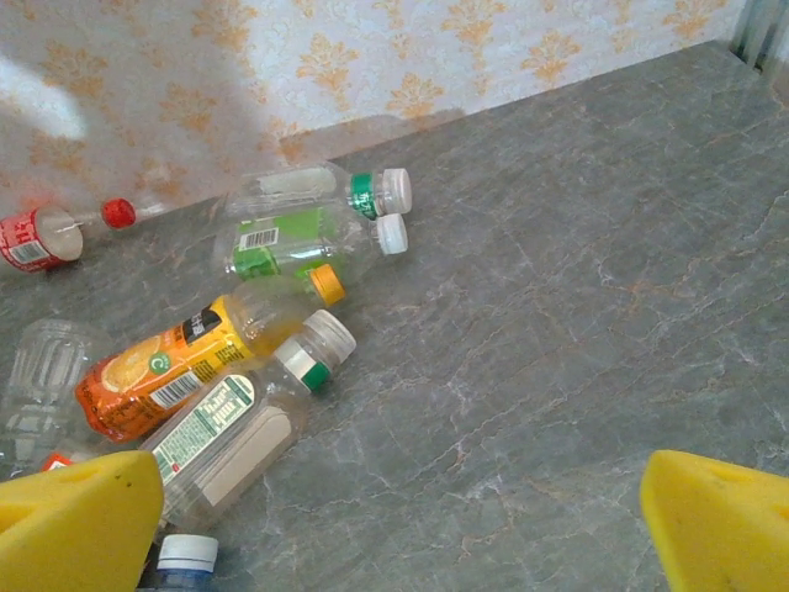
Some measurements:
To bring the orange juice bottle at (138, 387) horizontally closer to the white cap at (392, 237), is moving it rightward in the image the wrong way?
no

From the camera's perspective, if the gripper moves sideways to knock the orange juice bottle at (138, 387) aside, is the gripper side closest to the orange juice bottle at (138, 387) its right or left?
left

